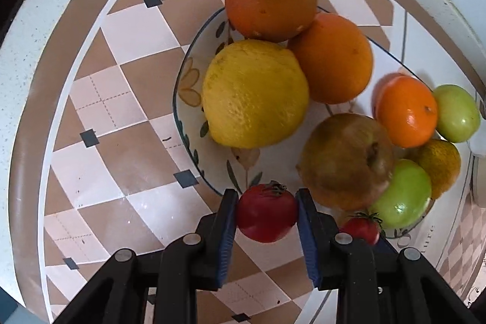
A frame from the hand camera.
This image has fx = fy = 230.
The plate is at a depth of 13.3 cm.
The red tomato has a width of 3.2 cm.
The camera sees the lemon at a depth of 10.7 cm.
